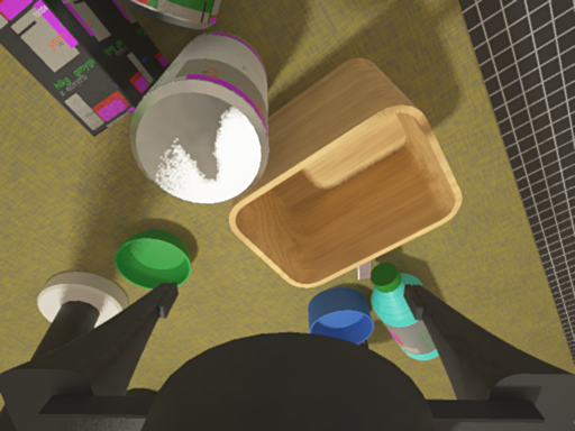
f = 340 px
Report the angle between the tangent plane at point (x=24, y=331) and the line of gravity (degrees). About 90°.
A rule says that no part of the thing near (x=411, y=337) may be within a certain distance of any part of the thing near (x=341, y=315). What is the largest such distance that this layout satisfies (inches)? About 0.4 in.
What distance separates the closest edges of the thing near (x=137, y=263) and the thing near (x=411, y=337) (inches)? About 7.4 in.
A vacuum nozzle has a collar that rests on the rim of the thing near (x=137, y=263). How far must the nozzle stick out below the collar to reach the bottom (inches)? About 0.9 in.
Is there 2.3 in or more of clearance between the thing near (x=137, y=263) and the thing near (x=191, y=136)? Yes.
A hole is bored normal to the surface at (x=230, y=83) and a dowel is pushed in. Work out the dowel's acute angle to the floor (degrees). About 1°.
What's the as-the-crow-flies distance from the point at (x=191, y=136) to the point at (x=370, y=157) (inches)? About 7.4 in.
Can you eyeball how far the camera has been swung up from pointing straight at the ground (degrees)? About 38°.
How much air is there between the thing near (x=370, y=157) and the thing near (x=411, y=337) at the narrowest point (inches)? About 4.0 in.
